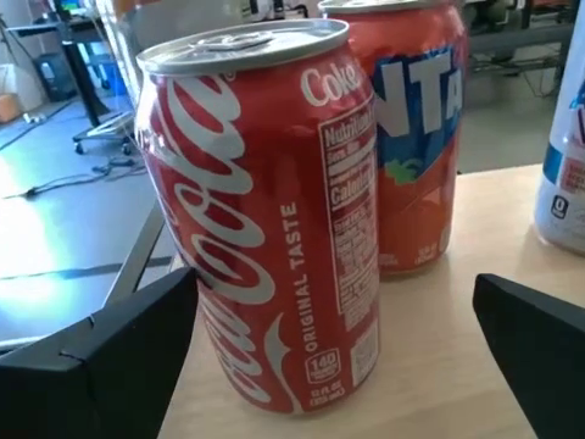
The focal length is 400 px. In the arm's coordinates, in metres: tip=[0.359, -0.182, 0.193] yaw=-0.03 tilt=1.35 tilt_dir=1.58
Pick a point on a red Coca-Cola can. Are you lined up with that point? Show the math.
Red Coca-Cola can: pixel (265, 209)
Spot straight below the gripper: (346, 288)
Gap right in the picture ≈ -0.016 m
Gap up in the picture ≈ -0.003 m
Picture right, in the arm's axes = (cos(yaw), sin(yaw)) = (cos(-0.03), sin(-0.03)) = (1.000, -0.030)
Picture up, in the arm's axes = (-sin(yaw), cos(yaw)) = (0.030, 1.000)
Move = gap right × picture right + gap up × picture up = -0.016 × (1.000, -0.030) + (-0.003) × (0.030, 1.000) = (-0.016, -0.003) m
New position = tip + move = (0.359, -0.182) + (-0.016, -0.003) = (0.343, -0.185) m
Length of the move = √((-0.016)² + (-0.003)²) = 0.016 m
Lined up (within 0.02 m)? 0.016 < 0.02, so yes
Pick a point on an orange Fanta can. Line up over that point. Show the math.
Orange Fanta can: pixel (411, 134)
Spot straight below the gripper: (346, 288)
Gap right in the picture ≈ 0.032 m
Gap up in the picture ≈ 0.066 m
Picture right, in the arm's axes = (cos(yaw), sin(yaw)) = (cos(-0.03), sin(-0.03)) = (1.000, -0.030)
Picture up, in the arm's axes = (-sin(yaw), cos(yaw)) = (0.030, 1.000)
Move = gap right × picture right + gap up × picture up = 0.032 × (1.000, -0.030) + 0.066 × (0.030, 1.000) = (0.034, 0.065) m
New position = tip + move = (0.359, -0.182) + (0.034, 0.065) = (0.393, -0.117) m
Length of the move = √(0.034² + 0.065²) = 0.073 m
Lined up already (within 0.02 m)? 0.073 ≥ 0.02, so no
